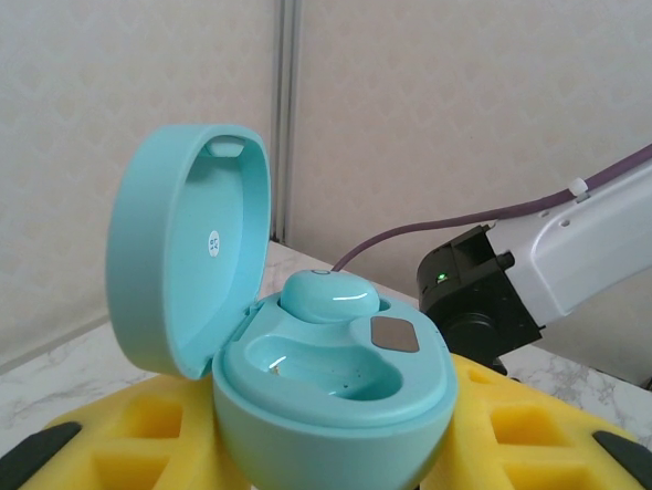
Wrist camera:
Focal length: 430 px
| farther target (the spot at pixel (430, 214), the case located at (334, 415)) | The spot at pixel (430, 214) |
| farther target (the spot at pixel (449, 331), the spot at pixel (409, 117)) | The spot at pixel (409, 117) |
| farther target (the spot at pixel (474, 43), the spot at pixel (0, 480)) | The spot at pixel (474, 43) |
